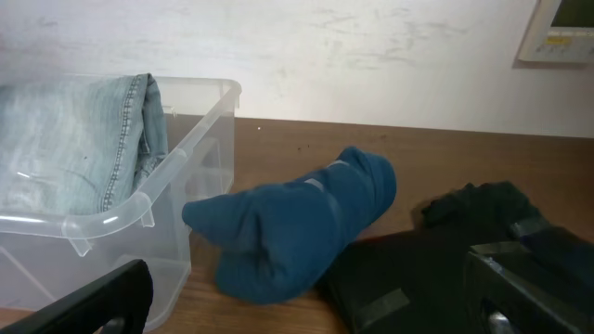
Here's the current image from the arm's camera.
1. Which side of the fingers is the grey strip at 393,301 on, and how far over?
7.0 centimetres right.
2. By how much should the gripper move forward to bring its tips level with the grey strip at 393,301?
Approx. 8.4 centimetres.
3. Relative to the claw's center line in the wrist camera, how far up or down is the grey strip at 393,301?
10.7 centimetres down.
